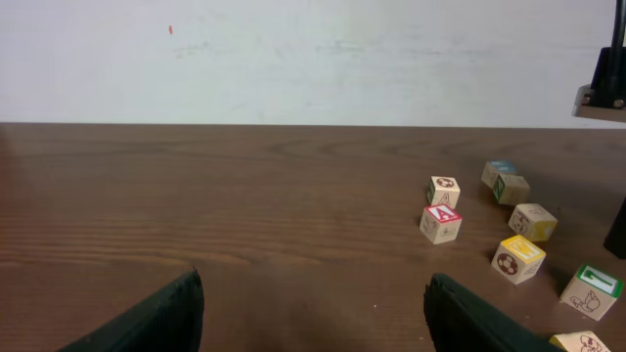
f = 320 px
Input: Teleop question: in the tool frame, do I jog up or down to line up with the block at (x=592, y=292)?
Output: In gripper coordinates, the vertical direction toward the block at (x=592, y=292) is down.
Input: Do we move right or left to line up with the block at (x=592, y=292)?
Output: With the gripper as reference, the block at (x=592, y=292) sits to the right.
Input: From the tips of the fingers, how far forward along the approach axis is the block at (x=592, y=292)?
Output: Along the gripper's pointing direction, the block at (x=592, y=292) lies ahead of the fingertips by 12.7 centimeters.
